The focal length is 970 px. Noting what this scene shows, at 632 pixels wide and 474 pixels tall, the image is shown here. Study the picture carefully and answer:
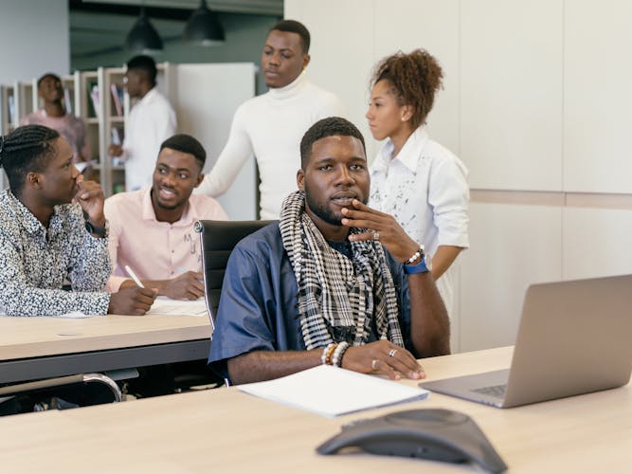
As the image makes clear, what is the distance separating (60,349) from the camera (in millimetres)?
2718

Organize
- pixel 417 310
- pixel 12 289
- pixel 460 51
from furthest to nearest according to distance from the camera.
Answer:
pixel 460 51 > pixel 12 289 > pixel 417 310

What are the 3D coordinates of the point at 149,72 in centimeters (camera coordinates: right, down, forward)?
(-142, -140, 827)

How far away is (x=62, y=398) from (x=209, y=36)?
28.7ft

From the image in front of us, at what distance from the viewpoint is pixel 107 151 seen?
361 inches

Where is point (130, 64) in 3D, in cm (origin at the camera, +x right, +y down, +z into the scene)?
(-158, -147, 827)

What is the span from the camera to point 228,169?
15.8ft

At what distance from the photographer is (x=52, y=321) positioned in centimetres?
303

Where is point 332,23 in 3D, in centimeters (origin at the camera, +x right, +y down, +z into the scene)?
(10, -132, 600)

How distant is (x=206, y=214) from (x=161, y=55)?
12.2 metres

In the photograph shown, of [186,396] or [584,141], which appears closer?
[186,396]

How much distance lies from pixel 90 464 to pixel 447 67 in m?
4.03

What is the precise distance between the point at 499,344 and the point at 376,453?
3.59 meters

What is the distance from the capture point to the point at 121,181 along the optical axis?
929cm

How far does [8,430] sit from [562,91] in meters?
3.46

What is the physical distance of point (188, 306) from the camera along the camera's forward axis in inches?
133

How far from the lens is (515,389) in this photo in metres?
1.80

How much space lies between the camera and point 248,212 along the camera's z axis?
822cm

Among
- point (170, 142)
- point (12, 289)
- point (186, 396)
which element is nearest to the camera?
point (186, 396)

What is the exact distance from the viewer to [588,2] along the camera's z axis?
4.35 m

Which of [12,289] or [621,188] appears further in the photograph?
[621,188]

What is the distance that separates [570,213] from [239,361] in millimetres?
2655

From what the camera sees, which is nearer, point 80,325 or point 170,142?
point 80,325
